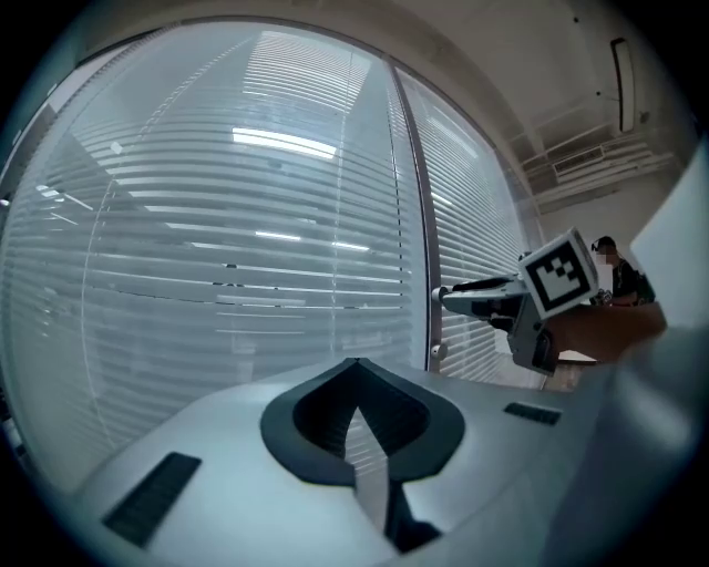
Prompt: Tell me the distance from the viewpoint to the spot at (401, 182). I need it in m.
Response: That's 0.290 meters.

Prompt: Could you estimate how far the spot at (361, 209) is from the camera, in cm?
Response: I'd say 24.8 centimeters.

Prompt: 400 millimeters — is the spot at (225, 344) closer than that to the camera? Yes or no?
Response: yes

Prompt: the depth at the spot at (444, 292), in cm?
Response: Looks like 25.7 centimeters.

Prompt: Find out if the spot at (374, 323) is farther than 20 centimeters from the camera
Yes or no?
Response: yes

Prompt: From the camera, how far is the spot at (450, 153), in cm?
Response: About 41.6 centimeters from the camera.

